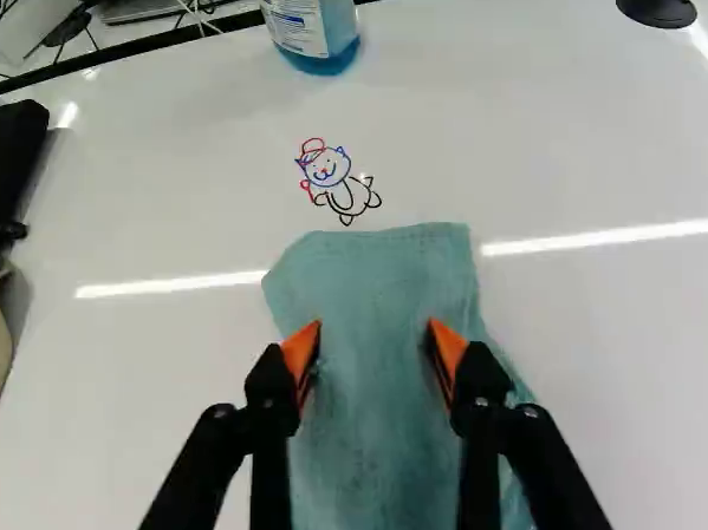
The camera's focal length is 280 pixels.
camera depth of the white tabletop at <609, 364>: 17.6 centimetres
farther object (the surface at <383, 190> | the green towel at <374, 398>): the surface at <383, 190>
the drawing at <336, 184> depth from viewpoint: 27.5 centimetres
